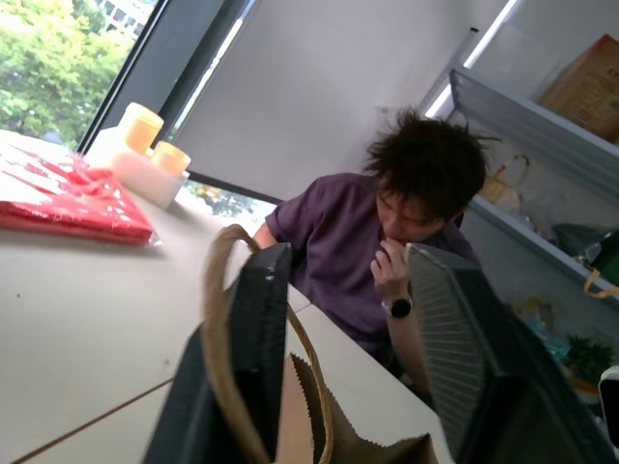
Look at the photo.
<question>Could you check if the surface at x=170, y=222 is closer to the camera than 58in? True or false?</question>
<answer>True</answer>
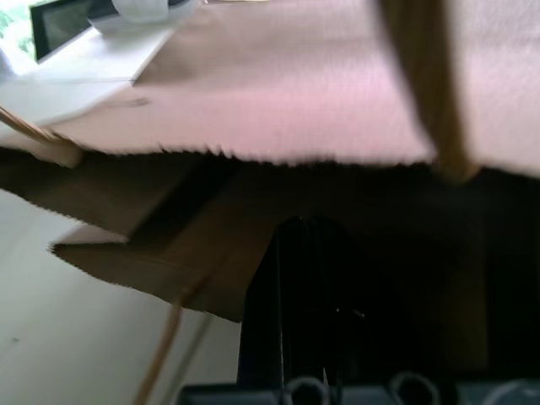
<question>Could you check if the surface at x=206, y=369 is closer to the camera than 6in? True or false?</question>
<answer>True</answer>
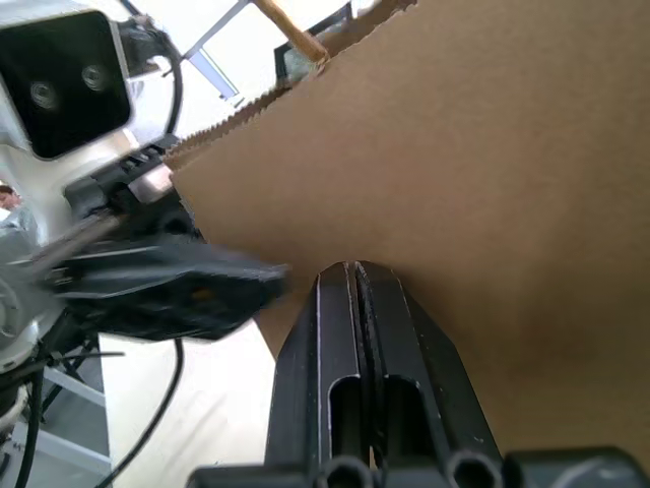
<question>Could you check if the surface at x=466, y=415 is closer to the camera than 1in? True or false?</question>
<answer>False</answer>
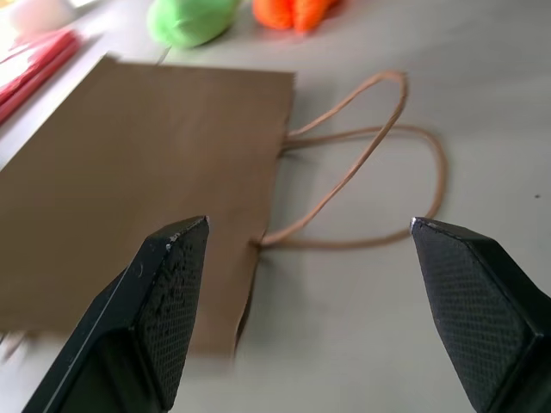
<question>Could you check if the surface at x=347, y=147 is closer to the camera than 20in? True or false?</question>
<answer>True</answer>
